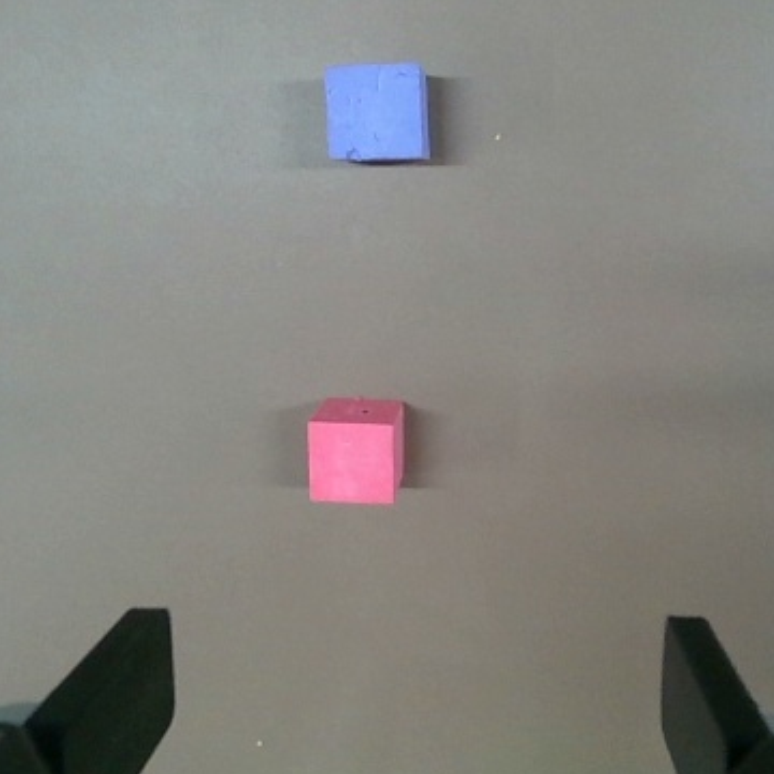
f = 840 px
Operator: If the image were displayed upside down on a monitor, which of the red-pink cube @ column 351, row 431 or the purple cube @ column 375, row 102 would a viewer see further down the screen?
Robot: The purple cube.
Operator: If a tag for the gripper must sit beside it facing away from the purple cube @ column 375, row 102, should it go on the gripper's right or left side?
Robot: Right.
